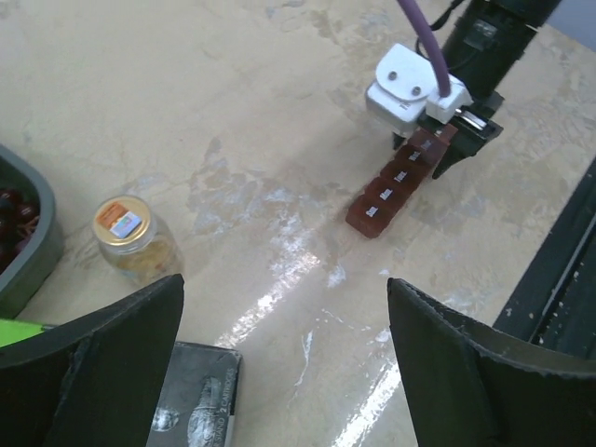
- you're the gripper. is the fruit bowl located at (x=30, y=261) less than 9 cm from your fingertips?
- No.
